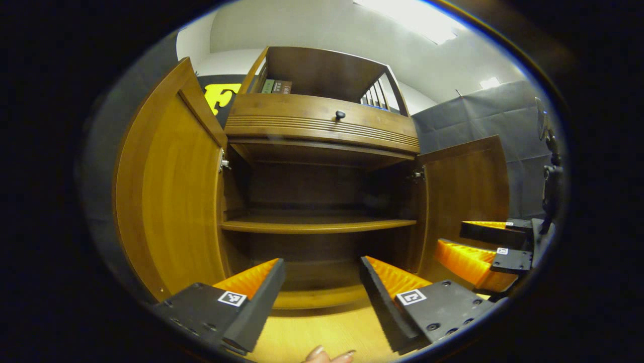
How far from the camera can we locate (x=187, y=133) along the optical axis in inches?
5.53

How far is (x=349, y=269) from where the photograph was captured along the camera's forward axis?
0.654 meters

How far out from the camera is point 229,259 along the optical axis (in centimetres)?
31.6

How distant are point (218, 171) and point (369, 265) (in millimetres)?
323

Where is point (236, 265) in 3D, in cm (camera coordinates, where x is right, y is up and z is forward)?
(-24.6, -27.4, 37.1)

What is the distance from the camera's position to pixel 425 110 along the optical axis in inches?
42.26

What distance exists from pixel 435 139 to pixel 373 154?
1.059 m

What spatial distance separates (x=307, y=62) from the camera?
0.562 metres

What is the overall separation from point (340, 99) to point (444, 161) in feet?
2.622

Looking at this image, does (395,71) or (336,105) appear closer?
(336,105)

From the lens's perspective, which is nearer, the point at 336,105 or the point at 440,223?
the point at 440,223

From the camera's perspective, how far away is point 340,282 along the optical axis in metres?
0.527

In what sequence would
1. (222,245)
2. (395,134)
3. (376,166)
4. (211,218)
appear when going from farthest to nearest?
(376,166), (395,134), (222,245), (211,218)

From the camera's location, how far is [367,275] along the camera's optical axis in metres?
0.112

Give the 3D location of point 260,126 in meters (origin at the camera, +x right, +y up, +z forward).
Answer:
(-0.140, 0.152, 0.340)

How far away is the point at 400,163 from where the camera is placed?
518 millimetres

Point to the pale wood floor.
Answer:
[322,335]

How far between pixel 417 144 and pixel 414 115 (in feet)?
3.631
